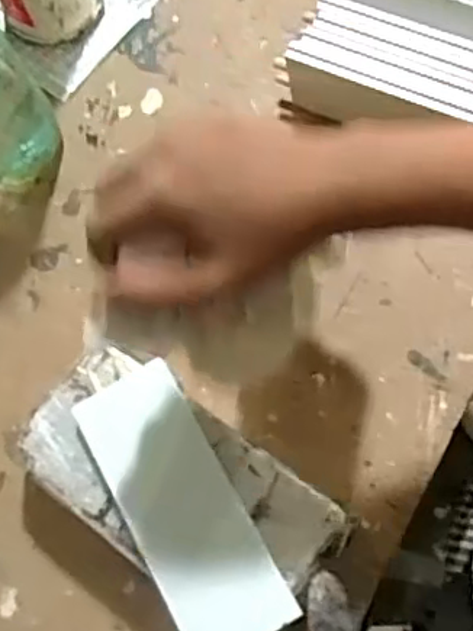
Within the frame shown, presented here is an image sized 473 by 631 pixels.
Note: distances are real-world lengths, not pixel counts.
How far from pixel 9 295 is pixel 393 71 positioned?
337 millimetres

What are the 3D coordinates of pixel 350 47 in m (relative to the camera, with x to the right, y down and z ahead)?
(0.085, -0.201, 0.600)

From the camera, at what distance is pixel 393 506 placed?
1.784ft

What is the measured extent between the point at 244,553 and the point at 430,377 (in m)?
0.18

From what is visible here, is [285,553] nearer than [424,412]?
Yes

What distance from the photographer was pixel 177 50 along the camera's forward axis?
0.70 m

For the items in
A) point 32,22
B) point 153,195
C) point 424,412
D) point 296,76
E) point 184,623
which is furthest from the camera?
point 32,22

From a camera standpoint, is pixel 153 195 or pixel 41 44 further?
pixel 41 44

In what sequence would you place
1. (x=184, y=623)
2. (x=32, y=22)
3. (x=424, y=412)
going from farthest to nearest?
(x=32, y=22) → (x=424, y=412) → (x=184, y=623)

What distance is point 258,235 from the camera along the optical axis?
14.94 inches

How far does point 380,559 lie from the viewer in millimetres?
536

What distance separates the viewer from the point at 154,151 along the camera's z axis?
374 millimetres

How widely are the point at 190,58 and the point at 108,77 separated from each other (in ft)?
0.24

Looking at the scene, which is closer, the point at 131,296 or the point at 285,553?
the point at 131,296

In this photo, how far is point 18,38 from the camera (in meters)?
0.72

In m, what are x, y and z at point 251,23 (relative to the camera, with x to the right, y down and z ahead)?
(0.013, -0.252, 0.695)

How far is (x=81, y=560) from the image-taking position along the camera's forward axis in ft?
1.86

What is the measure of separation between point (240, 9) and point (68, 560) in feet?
1.55

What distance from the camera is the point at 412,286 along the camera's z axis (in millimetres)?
594

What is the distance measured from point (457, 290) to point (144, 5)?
1.259 ft

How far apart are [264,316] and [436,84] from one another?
0.847 feet

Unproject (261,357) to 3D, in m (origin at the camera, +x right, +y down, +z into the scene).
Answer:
(0.014, 0.022, 0.432)

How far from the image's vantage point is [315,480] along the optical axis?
0.56 meters
